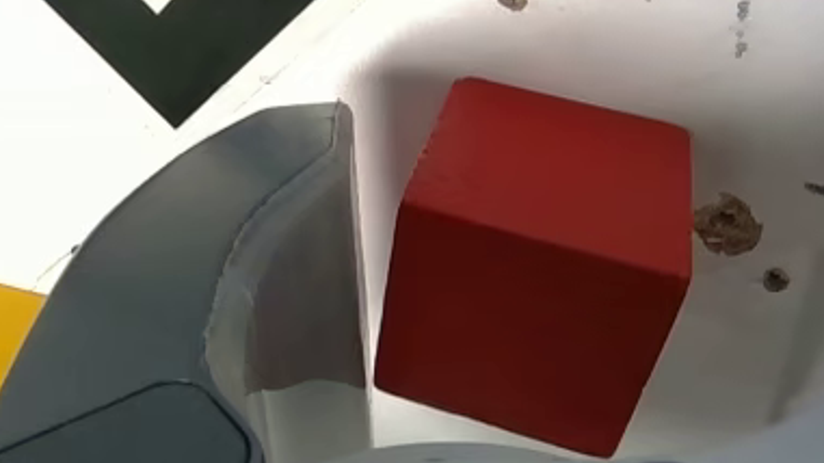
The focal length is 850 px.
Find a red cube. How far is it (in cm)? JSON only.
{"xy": [537, 258], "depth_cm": 11.5}
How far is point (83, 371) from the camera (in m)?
0.078
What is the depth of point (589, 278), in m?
0.114
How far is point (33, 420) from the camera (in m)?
0.074
